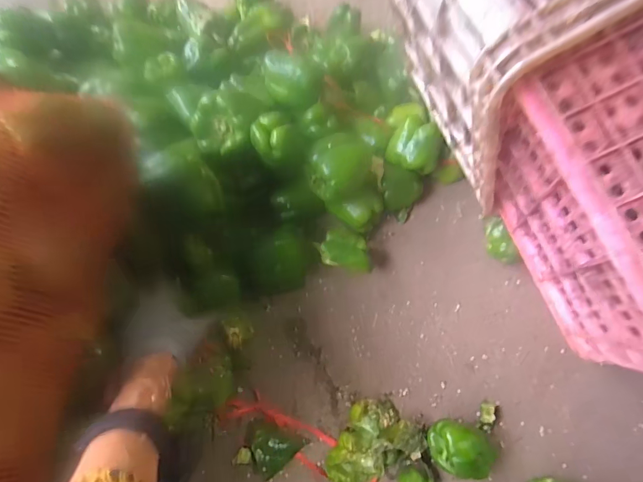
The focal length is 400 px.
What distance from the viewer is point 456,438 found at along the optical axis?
19.31 inches

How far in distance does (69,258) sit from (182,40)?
55.4cm

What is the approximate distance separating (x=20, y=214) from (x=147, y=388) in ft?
0.599

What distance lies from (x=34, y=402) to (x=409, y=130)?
23.47 inches

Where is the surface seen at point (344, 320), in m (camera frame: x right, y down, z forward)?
(0.038, 0.128, 0.635)

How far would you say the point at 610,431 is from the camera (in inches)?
21.75

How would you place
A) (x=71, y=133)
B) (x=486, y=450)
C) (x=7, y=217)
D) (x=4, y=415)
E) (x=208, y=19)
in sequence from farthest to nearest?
(x=208, y=19), (x=486, y=450), (x=71, y=133), (x=7, y=217), (x=4, y=415)

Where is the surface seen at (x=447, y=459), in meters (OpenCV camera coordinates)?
(0.163, 0.283, 0.500)

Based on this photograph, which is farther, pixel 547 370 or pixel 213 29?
pixel 213 29

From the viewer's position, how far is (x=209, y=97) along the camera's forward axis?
57.3cm

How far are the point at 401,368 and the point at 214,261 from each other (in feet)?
1.064

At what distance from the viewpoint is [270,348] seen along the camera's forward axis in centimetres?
61.8

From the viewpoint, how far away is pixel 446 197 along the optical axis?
741 millimetres

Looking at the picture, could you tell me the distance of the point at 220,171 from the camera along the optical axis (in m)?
0.639

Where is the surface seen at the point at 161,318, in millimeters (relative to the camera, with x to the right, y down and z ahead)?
(-184, 91, 479)

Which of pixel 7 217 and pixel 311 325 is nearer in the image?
pixel 7 217

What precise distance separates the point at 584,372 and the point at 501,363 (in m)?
0.122

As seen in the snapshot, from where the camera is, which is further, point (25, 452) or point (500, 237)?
point (500, 237)

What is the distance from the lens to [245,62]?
0.778 meters

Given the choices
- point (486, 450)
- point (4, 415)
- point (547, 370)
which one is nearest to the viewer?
point (4, 415)

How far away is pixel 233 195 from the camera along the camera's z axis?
654 millimetres

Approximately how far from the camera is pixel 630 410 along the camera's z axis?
1.812 feet

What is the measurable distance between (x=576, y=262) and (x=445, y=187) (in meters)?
0.362
